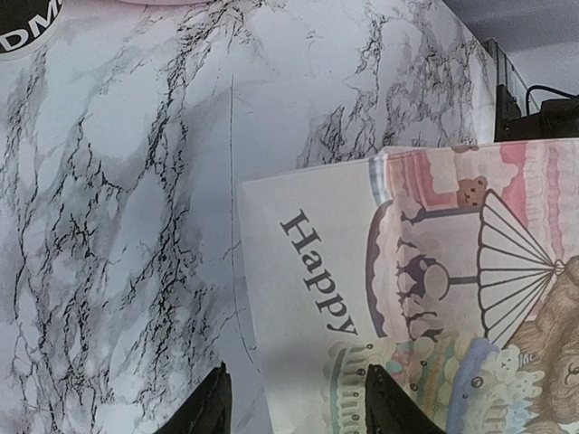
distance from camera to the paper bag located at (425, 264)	3.3 inches.
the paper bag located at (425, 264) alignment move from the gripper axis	Right: 1.5 inches and up: 1.6 inches.
